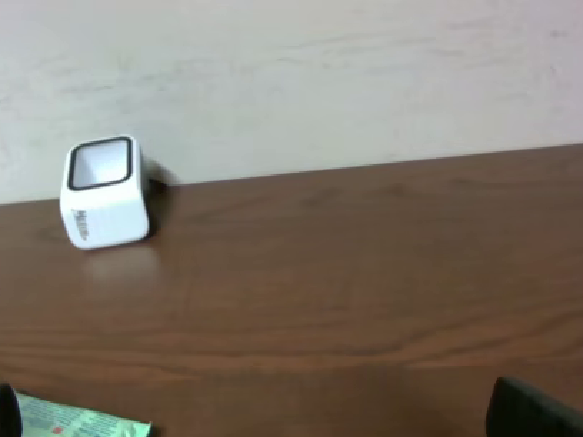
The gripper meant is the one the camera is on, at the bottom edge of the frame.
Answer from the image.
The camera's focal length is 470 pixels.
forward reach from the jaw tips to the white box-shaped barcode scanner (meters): 0.381
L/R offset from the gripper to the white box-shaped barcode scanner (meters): left: 0.152
